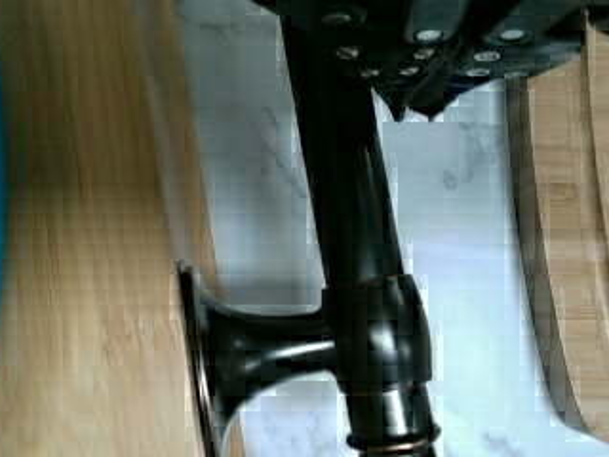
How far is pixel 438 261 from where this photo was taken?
0.228m

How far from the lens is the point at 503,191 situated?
0.232 m

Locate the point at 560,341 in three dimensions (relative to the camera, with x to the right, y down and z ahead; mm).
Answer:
(91, 40, 213)

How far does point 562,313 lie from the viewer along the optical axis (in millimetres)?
212

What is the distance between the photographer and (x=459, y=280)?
228mm

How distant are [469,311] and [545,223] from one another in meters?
0.043

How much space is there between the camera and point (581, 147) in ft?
0.713

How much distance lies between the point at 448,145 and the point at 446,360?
0.083 metres

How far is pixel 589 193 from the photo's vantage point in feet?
0.709

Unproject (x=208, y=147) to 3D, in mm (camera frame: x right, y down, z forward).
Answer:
(-36, -31, 222)

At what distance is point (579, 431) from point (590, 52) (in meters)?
0.143

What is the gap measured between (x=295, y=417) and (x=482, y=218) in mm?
105

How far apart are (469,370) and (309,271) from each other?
72mm

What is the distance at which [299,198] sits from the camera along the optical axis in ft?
0.733

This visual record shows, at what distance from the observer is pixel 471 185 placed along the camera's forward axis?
0.761ft

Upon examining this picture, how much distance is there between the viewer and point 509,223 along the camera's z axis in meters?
0.231

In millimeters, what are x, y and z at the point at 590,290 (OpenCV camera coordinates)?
(103, 22, 214)

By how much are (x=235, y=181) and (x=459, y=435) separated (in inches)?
5.06
